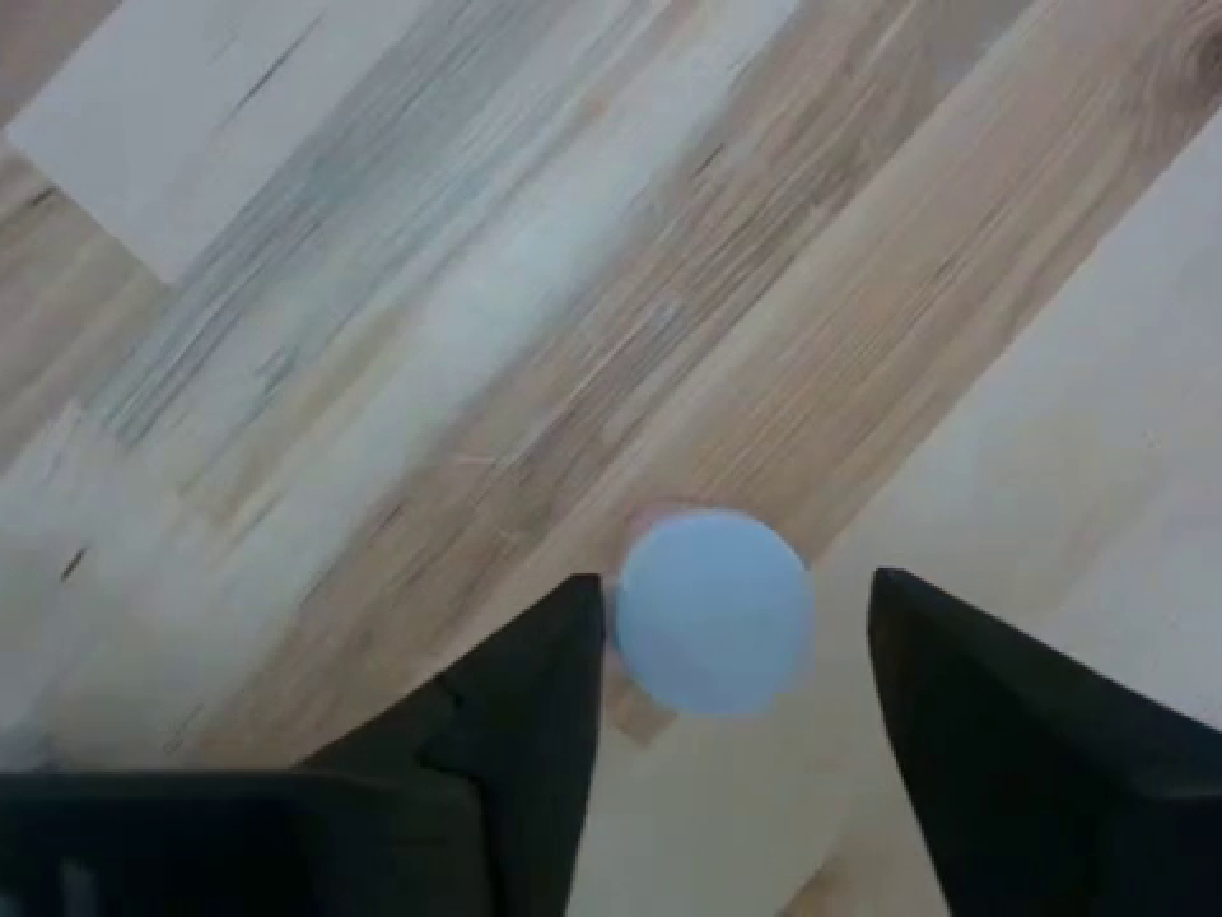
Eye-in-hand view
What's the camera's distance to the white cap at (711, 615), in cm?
10.1
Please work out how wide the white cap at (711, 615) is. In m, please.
0.024
